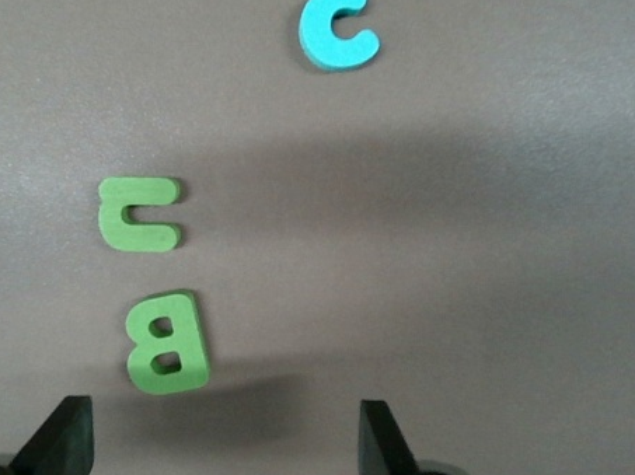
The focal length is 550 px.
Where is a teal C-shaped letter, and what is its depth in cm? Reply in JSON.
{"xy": [334, 53], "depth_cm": 16.3}
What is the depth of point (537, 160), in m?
0.17
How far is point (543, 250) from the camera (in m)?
0.18
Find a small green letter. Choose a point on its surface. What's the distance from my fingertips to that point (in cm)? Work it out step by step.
Where the fingertips would meet: at (225, 432), depth ≈ 16.4 cm
Small green letter: at (168, 360), depth ≈ 17.9 cm
Forward = object depth - fingertip depth = 17.9 - 16.4 = 1.5 cm
Right of the fingertips ≈ -2.0 cm
Down from the fingertips ≈ -1.8 cm
Straight-line distance = sqrt(forward^2 + right^2 + down^2) = sqrt(1.5^2 + (-2.0)^2 + (-1.8)^2) = 3.1 cm
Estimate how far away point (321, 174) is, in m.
0.17
